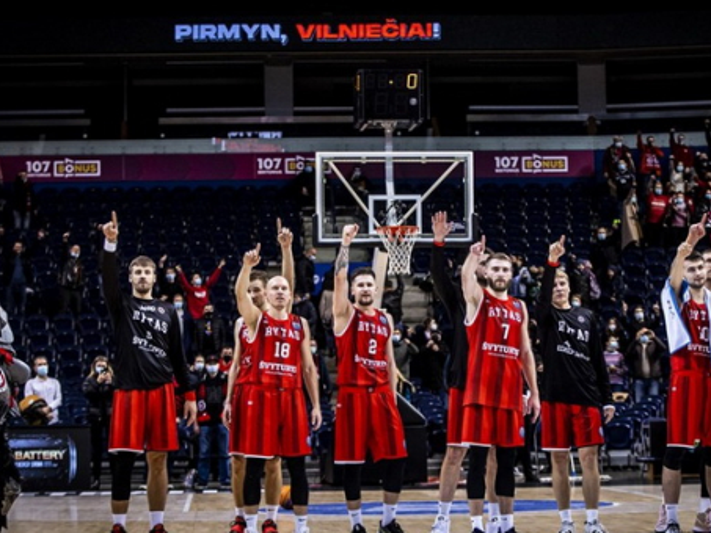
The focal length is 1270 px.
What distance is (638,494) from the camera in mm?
16013

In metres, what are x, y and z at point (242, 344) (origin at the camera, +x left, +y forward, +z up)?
(0.99, 11.20, -0.68)

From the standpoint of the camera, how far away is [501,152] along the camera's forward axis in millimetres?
30710

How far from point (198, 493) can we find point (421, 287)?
8.17m

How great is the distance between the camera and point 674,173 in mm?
26693

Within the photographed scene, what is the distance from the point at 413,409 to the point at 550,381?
5.19m

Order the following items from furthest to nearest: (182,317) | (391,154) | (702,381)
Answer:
(182,317)
(391,154)
(702,381)

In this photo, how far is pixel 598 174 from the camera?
1189 inches

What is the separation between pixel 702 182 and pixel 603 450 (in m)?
8.46

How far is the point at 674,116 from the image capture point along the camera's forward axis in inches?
1308

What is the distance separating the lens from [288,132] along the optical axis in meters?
31.8

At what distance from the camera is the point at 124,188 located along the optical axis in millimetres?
30375

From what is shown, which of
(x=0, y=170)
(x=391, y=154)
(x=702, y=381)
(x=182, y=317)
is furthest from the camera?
(x=0, y=170)

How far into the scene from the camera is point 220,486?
61.2 feet

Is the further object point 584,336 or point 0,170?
point 0,170

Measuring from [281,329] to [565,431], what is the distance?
2.63 m

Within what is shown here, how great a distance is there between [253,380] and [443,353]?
11.2 m

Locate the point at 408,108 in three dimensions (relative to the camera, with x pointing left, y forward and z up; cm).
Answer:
(-81, 1934, 240)

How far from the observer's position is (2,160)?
30.4 m

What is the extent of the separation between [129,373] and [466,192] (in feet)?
28.7

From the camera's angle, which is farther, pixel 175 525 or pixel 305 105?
pixel 305 105

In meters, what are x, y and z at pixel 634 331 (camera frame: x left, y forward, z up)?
(-4.97, 22.50, -1.16)

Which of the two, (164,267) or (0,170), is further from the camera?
(0,170)
